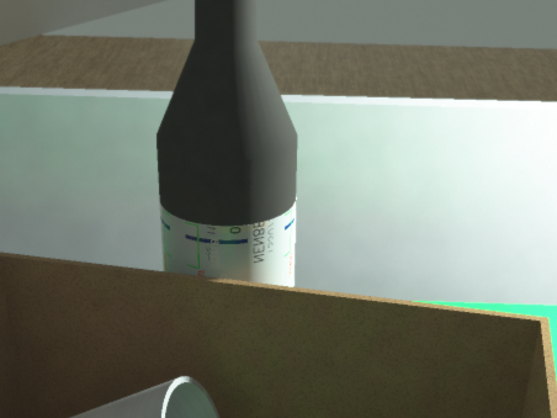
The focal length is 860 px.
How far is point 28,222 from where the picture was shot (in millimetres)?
798

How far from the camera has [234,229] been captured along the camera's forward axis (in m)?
0.45

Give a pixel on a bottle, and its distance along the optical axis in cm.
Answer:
(227, 123), 42.9 cm

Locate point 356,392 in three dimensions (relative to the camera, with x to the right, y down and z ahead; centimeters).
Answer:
(4.3, 10.1, 46.3)

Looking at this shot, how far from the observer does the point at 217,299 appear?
457 mm

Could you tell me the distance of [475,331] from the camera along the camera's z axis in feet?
1.42

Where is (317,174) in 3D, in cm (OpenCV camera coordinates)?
(3.5, -3.0, 76.7)

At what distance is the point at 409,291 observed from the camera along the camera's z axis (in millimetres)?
815

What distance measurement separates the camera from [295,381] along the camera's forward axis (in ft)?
1.54

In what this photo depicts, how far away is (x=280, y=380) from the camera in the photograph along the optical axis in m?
0.47

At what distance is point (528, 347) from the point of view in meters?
0.43
